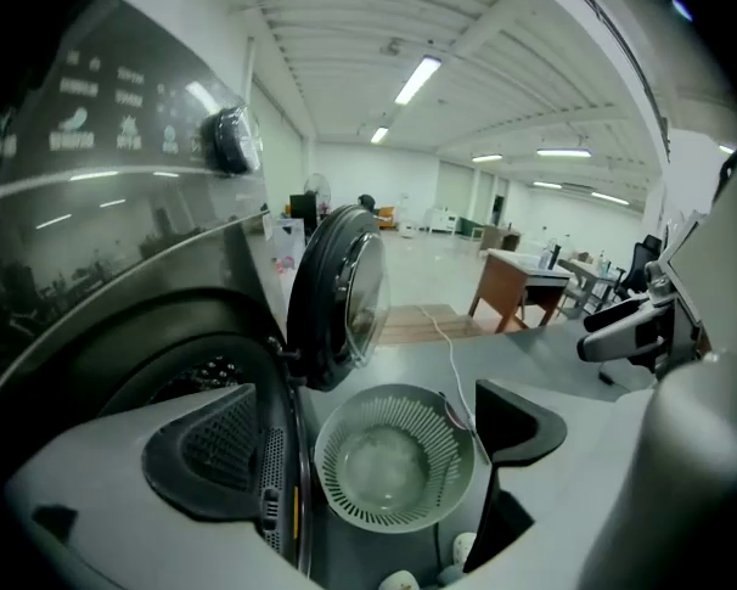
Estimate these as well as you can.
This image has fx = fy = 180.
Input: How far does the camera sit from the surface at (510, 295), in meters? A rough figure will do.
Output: About 1.00 m.
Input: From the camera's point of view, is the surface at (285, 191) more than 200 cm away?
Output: yes
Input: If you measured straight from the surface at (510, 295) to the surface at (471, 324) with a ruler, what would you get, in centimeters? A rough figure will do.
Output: ~42 cm
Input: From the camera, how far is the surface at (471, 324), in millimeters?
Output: It's about 1336 mm away.
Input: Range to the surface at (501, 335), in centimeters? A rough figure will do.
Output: Around 105 cm.
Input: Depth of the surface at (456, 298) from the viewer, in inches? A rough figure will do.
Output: About 81 in.
